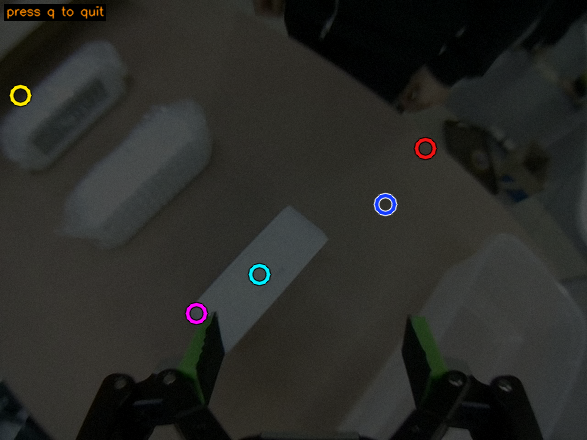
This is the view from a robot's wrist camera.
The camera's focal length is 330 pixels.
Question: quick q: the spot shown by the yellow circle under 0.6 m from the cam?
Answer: yes

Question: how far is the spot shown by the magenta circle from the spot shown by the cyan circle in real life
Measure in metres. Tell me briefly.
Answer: 0.061 m or so.

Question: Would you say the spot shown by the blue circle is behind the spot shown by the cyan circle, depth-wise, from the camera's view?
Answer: yes

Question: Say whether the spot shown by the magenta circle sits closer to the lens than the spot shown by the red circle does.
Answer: yes

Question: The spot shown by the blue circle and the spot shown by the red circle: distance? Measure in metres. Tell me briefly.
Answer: Estimated: 0.106 m.

